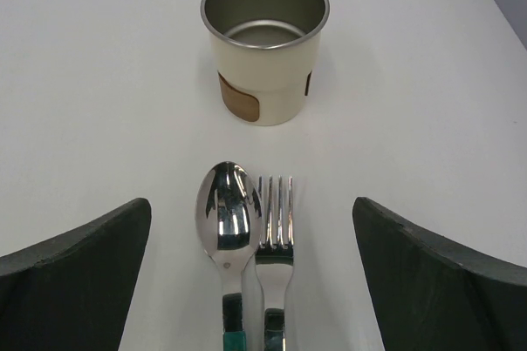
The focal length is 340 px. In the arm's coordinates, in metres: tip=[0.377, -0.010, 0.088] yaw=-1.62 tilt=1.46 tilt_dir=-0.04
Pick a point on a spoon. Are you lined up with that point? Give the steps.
Spoon: at (228, 201)
Spot straight below the gripper: (255, 259)
Error right in the image ≈ -0.017 m
Error up in the image ≈ 0.030 m
Image right, in the arm's axes = (cos(yaw), sin(yaw)) = (cos(-1.62), sin(-1.62)) = (-0.049, -0.999)
Image up, in the arm's axes = (-sin(yaw), cos(yaw)) = (0.999, -0.049)
Move = error right × image right + error up × image up = -0.017 × (-0.049, -0.999) + 0.030 × (0.999, -0.049) = (0.031, 0.016) m
New position = tip + move = (0.377, -0.010) + (0.031, 0.016) = (0.408, 0.006) m
Length of the move = √(0.031² + 0.016²) = 0.035 m
Lined up (within 0.02 m)? 0.035 ≥ 0.02, so no
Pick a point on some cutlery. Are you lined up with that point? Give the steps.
Cutlery: at (274, 253)
Spot straight below the gripper: (255, 259)
Error right in the image ≈ 0.012 m
Error up in the image ≈ 0.004 m
Image right, in the arm's axes = (cos(yaw), sin(yaw)) = (cos(-1.62), sin(-1.62)) = (-0.049, -0.999)
Image up, in the arm's axes = (-sin(yaw), cos(yaw)) = (0.999, -0.049)
Move = error right × image right + error up × image up = 0.012 × (-0.049, -0.999) + 0.004 × (0.999, -0.049) = (0.003, -0.012) m
New position = tip + move = (0.377, -0.010) + (0.003, -0.012) = (0.380, -0.022) m
Length of the move = √(0.003² + (-0.012)²) = 0.012 m
Lined up (within 0.02 m)? 0.012 < 0.02, so yes
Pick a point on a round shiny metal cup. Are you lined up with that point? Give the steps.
Round shiny metal cup: at (264, 14)
Spot straight below the gripper: (255, 259)
Error right in the image ≈ 0.008 m
Error up in the image ≈ 0.163 m
Image right, in the arm's axes = (cos(yaw), sin(yaw)) = (cos(-1.62), sin(-1.62)) = (-0.049, -0.999)
Image up, in the arm's axes = (-sin(yaw), cos(yaw)) = (0.999, -0.049)
Move = error right × image right + error up × image up = 0.008 × (-0.049, -0.999) + 0.163 × (0.999, -0.049) = (0.162, -0.016) m
New position = tip + move = (0.377, -0.010) + (0.162, -0.016) = (0.539, -0.026) m
Length of the move = √(0.162² + (-0.016)²) = 0.163 m
Lined up (within 0.02 m)? 0.163 ≥ 0.02, so no
